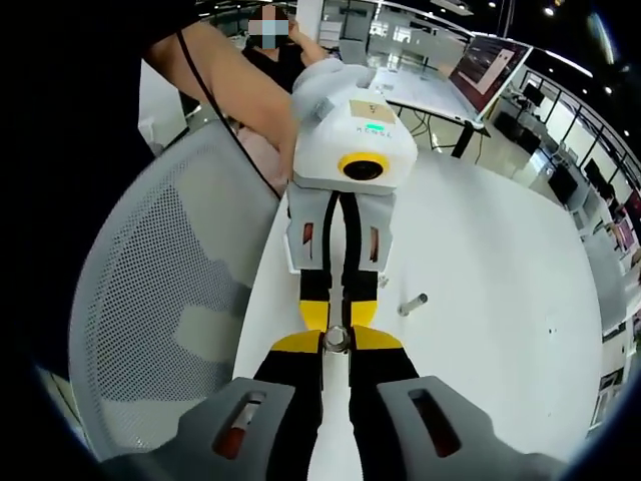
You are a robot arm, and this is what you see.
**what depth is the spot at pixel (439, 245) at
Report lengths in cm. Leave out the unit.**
32.0

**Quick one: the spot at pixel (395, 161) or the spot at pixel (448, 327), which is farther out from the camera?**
spot at pixel (448, 327)

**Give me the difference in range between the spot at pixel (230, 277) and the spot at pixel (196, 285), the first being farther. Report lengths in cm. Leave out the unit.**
5.0

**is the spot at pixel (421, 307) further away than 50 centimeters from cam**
no

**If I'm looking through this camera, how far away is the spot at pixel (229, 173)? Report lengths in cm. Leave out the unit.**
24.1

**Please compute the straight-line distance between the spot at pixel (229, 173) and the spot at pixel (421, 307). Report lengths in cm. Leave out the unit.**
30.7

